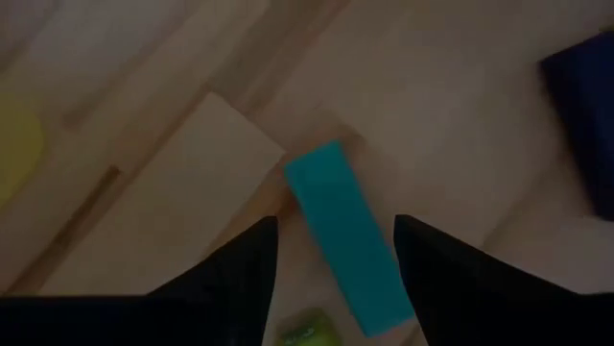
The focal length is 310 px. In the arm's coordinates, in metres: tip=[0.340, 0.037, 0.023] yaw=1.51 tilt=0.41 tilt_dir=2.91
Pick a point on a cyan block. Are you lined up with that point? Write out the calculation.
Cyan block: pixel (341, 252)
Going straight down, the gripper lands at: (332, 226)
Offset right in the image ~ 0.004 m
Offset up in the image ~ -0.010 m
Image right, in the arm's axes = (cos(yaw), sin(yaw)) = (cos(1.51), sin(1.51)) = (0.061, 0.998)
Image up, in the arm's axes = (-sin(yaw), cos(yaw)) = (-0.998, 0.061)
Move = offset right * image right + offset up * image up = 0.004 * (0.061, 0.998) + (-0.010) * (-0.998, 0.061) = (0.010, 0.003) m
Goal = tip + move = (0.340, 0.037) + (0.010, 0.003) = (0.350, 0.040) m
Length of the move = sqrt(0.010**2 + 0.003**2) = 0.010 m
Lined up (within 0.02 m)? 0.010 < 0.02, so yes
